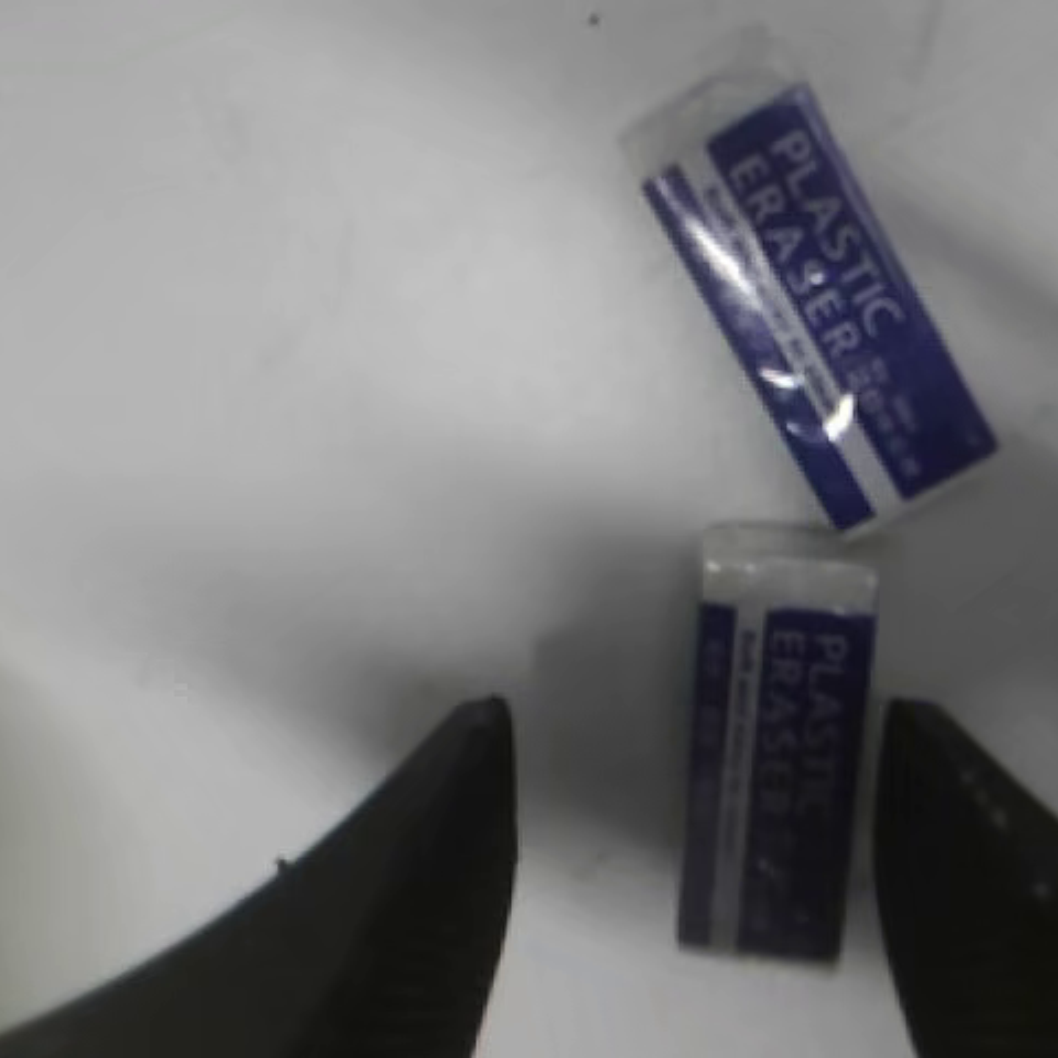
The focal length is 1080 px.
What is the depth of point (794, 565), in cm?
12.4
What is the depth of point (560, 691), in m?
0.136
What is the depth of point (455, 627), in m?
0.135
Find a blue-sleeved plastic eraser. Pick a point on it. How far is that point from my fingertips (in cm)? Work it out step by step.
Where the fingertips would meet: pixel (693, 806), depth: about 12.0 cm
Blue-sleeved plastic eraser: pixel (779, 761), depth: about 12.4 cm
Forward = object depth - fingertip depth = 12.4 - 12.0 = 0.4 cm
Right of the fingertips: about 1.0 cm
Down from the fingertips: about -0.4 cm
Straight-line distance = sqrt(forward^2 + right^2 + down^2) = sqrt(0.4^2 + 1.0^2 + (-0.4)^2) = 1.1 cm
